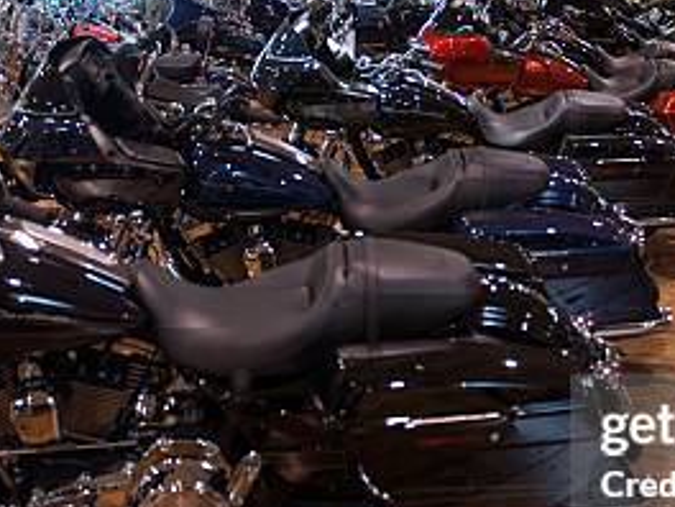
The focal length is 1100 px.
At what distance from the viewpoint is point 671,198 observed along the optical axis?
468cm

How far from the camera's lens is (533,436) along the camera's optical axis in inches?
85.7

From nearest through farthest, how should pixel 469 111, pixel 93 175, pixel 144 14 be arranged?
1. pixel 93 175
2. pixel 469 111
3. pixel 144 14

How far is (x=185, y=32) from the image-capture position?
24.2 ft

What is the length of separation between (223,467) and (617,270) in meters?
1.64

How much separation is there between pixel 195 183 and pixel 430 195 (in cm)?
74

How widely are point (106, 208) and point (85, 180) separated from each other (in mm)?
111

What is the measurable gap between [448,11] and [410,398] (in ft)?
17.3

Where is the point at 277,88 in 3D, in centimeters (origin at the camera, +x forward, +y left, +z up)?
(474, 25, 70)

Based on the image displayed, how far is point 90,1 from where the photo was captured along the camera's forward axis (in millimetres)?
13371

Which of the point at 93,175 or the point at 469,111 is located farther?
the point at 469,111

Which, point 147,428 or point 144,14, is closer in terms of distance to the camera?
point 147,428

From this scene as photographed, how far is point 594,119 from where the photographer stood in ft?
15.6

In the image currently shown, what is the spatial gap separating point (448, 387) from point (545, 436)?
23 cm

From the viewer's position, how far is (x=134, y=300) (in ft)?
7.20

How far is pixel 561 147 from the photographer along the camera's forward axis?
4743mm

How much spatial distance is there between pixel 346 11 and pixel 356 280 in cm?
634

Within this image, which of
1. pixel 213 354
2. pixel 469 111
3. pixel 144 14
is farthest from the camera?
pixel 144 14

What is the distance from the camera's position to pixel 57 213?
3.05 meters

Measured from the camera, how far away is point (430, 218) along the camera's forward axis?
341 centimetres

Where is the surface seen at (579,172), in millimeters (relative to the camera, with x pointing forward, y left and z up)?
(3797, -844, 281)

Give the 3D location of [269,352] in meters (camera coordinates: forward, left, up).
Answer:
(2.14, 0.13, -0.19)
